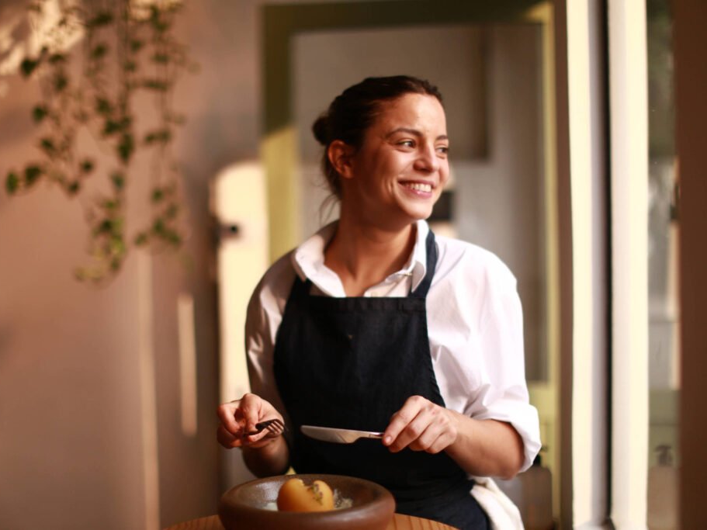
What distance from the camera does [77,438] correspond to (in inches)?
113

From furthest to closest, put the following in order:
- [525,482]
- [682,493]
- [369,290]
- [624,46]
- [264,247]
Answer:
[264,247] → [525,482] → [624,46] → [369,290] → [682,493]

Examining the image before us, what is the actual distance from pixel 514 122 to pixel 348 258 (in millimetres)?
1245

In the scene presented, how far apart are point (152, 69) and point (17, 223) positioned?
2.24 feet

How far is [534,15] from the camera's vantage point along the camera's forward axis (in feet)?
7.97

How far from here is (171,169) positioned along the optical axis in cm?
274

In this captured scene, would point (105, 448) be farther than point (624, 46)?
Yes

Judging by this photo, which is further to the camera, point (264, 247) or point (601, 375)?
point (264, 247)

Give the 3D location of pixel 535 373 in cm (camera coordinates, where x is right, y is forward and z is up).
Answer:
(52, 243, -31)

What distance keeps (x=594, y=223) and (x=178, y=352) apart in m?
1.57

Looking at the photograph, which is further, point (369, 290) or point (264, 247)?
point (264, 247)

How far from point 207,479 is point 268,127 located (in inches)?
46.4

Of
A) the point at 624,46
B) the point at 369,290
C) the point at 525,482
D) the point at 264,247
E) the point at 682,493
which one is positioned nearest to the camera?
the point at 682,493

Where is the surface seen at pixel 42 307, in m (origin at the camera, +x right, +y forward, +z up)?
(-1.04, 2.85, -0.14)

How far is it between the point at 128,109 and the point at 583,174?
161 centimetres

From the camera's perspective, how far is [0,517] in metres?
2.90

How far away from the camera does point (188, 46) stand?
2.76 meters

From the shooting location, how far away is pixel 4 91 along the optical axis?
9.24ft

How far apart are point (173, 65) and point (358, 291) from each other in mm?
1654

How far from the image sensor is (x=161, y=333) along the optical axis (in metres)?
2.83

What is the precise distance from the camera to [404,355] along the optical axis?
1326mm

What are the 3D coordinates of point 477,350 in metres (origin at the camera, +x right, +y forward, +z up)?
(0.19, 1.33, -0.13)

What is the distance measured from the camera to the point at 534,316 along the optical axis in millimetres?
2458
